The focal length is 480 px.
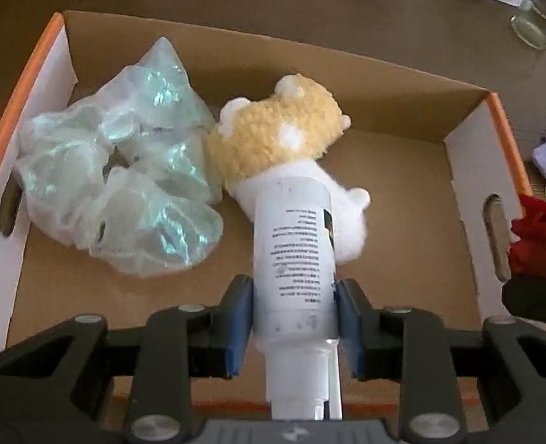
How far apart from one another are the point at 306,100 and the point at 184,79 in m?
0.081

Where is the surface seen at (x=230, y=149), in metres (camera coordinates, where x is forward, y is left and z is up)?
(0.280, 0.025, 0.042)

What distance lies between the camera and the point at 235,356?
0.104 metres

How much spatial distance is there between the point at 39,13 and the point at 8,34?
3.8 cm

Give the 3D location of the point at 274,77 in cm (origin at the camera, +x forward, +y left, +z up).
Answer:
(33.2, -0.1, 10.3)

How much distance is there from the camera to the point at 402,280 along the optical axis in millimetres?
325

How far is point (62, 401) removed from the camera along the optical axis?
0.214 feet

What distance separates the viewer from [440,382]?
0.234 feet

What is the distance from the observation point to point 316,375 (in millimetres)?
136

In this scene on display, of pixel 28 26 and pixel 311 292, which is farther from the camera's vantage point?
pixel 28 26

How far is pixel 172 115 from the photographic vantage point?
0.290 metres

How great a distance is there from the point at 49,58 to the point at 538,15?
554 millimetres

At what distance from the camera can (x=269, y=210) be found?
0.525 ft

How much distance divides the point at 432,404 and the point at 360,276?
0.839ft

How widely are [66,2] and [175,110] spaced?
0.669 feet

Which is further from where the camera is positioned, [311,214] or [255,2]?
[255,2]

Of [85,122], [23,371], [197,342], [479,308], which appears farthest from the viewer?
[479,308]

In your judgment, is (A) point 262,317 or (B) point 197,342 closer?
(B) point 197,342

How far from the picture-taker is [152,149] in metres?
0.280

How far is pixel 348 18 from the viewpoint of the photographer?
45.7 centimetres

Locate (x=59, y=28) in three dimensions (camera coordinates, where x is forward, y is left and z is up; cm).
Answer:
(27.0, 14.1, 12.2)

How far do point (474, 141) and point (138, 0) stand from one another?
0.324 metres

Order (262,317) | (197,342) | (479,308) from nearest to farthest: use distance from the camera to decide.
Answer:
(197,342) < (262,317) < (479,308)
